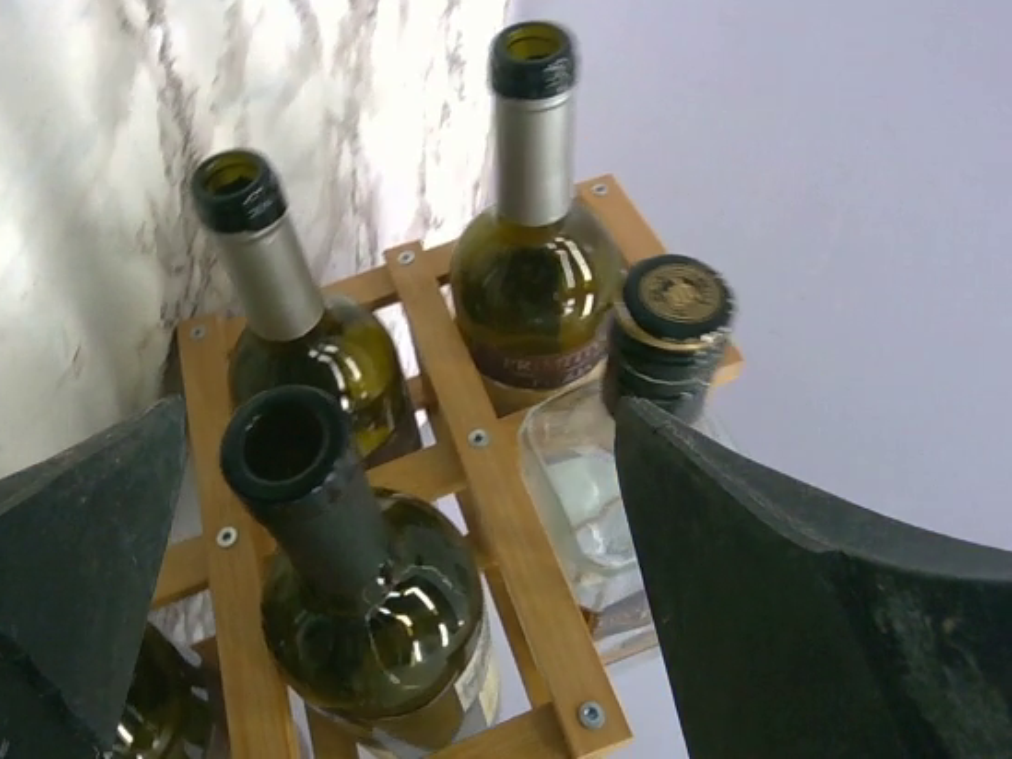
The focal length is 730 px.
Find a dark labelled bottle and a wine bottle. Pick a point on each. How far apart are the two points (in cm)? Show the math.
Dark labelled bottle: pixel (535, 262), depth ~ 28.5 cm
Wine bottle: pixel (375, 621), depth ~ 20.9 cm
Gap across the image ~ 12.5 cm
Depth gap = 28.5 - 20.9 = 7.6 cm
Total distance = sqrt(gap across the image**2 + depth gap**2) = sqrt(12.5**2 + 7.6**2) = 14.6 cm
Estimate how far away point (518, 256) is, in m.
0.285
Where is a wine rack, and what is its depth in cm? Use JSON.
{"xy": [576, 721], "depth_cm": 22.7}
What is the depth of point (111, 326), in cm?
30.7
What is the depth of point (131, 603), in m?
0.121
